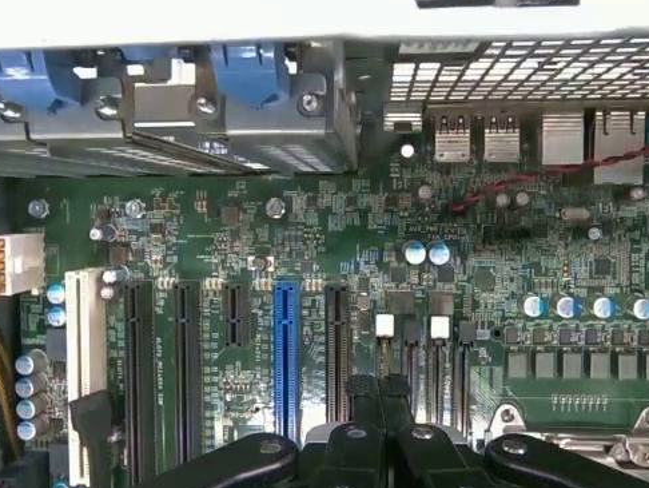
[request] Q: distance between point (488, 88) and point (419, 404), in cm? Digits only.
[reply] 12.4
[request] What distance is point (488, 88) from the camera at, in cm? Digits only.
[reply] 15.2
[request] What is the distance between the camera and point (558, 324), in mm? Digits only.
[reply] 204
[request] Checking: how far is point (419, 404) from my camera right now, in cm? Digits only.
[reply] 21.0
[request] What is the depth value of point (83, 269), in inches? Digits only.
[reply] 8.4
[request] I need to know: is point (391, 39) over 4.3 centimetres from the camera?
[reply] Yes
